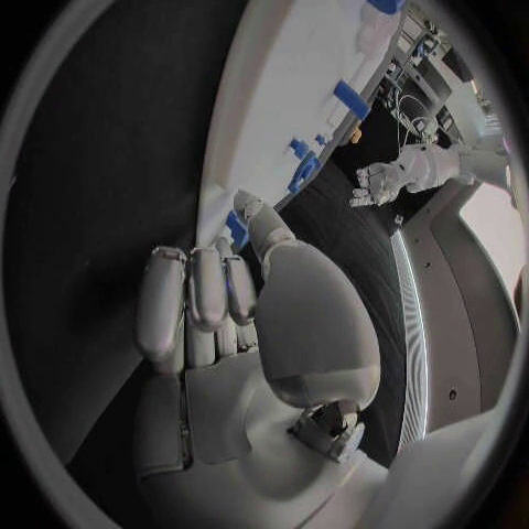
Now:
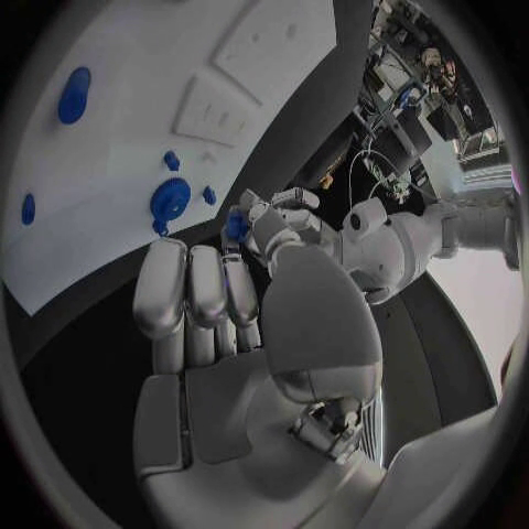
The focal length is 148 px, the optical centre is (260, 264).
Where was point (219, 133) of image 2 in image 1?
[336, 121]
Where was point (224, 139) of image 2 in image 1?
[335, 124]
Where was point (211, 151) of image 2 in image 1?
[327, 131]
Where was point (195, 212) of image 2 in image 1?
hidden
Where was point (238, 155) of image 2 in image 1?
[331, 132]
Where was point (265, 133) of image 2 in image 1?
hidden
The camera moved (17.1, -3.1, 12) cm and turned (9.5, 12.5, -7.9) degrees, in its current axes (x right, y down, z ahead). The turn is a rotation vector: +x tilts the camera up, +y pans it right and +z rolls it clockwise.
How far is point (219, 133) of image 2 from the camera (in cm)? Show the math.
Match in image 1: (336, 121)
Lens distortion: too large to triangulate
Depth ≈ 15.4 cm
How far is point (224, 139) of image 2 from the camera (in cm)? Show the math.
Match in image 1: (335, 124)
Lens distortion: too large to triangulate
Depth ≈ 16.7 cm
